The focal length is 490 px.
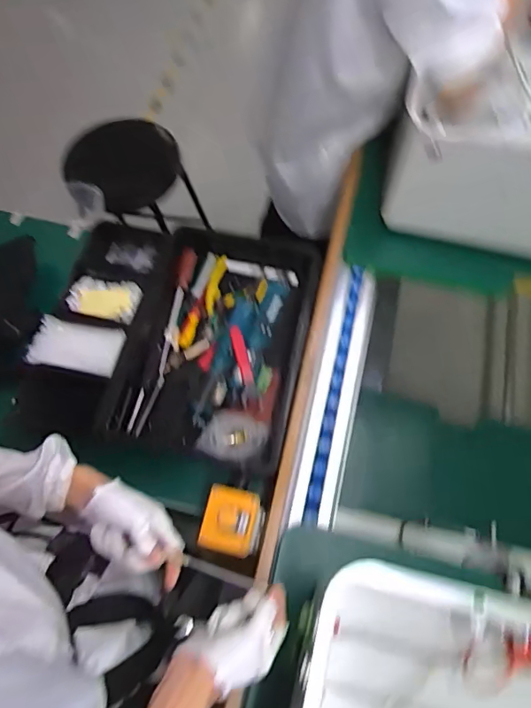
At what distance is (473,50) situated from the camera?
2.291 feet

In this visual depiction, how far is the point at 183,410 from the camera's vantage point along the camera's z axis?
0.846m

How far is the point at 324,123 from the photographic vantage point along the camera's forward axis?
0.967 m

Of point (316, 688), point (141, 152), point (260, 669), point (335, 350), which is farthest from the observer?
point (141, 152)

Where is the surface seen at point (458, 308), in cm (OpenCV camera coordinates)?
(47.5, -11.2, 121.4)

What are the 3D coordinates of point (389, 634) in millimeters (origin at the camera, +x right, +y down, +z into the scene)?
(149, 335, 591)

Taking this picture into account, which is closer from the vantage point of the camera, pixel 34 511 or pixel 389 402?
pixel 34 511

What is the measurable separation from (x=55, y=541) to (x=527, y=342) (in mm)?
1054

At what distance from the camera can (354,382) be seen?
2.761 feet

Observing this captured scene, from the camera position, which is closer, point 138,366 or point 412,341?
point 138,366

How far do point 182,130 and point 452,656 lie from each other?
1990mm

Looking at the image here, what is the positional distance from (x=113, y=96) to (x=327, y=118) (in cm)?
160.7

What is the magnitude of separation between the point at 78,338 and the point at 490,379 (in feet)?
3.077

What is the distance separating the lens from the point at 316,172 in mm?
1045

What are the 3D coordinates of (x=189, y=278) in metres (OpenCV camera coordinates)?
(-0.148, -0.148, 0.968)

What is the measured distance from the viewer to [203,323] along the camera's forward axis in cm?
92.3

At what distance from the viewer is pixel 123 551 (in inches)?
21.71

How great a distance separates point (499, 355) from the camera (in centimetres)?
118.3

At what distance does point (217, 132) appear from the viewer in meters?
1.989

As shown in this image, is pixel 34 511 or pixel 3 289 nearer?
pixel 34 511

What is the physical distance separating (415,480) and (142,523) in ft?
2.494

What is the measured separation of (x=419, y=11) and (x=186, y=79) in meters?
1.450

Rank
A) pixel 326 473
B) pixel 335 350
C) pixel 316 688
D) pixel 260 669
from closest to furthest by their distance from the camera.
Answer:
pixel 316 688 < pixel 260 669 < pixel 326 473 < pixel 335 350
